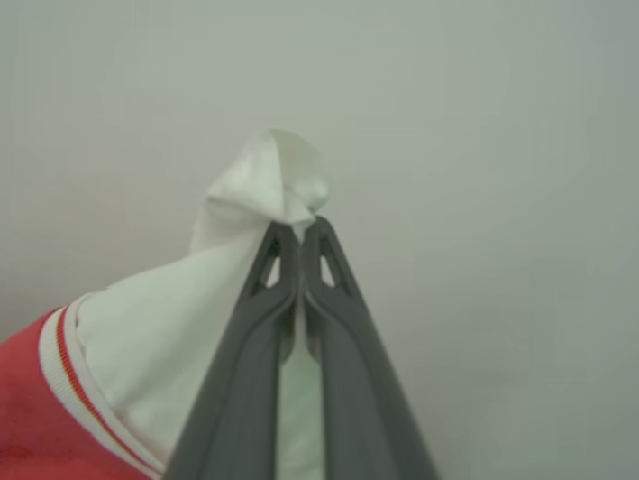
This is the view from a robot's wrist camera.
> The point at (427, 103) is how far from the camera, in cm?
I'd say 24.8cm.
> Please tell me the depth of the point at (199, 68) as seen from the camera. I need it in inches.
The point at (199, 68) sits about 9.4in away.
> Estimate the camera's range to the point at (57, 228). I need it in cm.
Roughly 29.2cm from the viewpoint.
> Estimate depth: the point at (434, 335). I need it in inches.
13.1in, roughly.
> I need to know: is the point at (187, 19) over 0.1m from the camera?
yes
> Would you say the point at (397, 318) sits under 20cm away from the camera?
no
